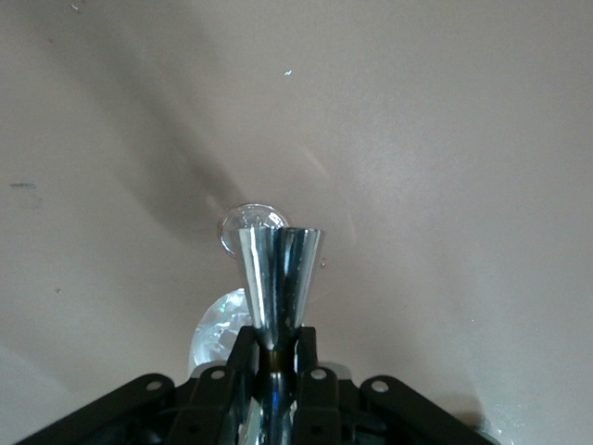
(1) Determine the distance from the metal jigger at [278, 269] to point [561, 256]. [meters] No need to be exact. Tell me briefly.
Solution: Around 0.41 m.
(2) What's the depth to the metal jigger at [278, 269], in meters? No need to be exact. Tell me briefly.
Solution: Estimated at 0.13 m.
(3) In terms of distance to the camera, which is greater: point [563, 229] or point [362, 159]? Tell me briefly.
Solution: Point [563, 229] is farther.
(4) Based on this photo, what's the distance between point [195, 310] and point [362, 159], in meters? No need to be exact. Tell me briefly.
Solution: Just about 0.24 m.
